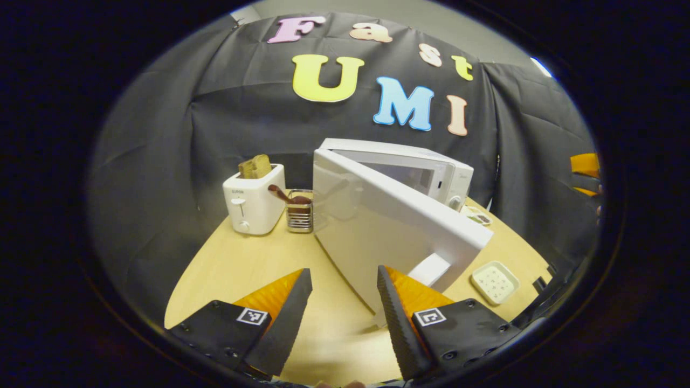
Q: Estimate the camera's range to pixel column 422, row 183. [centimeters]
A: 46.6 centimeters
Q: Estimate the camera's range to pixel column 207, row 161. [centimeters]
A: 60.5 centimeters
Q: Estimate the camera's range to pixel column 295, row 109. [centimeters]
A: 64.7 centimeters
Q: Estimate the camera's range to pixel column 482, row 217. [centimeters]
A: 60.9 centimeters
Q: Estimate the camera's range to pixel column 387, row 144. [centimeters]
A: 59.5 centimeters
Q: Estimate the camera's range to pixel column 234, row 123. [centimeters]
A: 58.5 centimeters
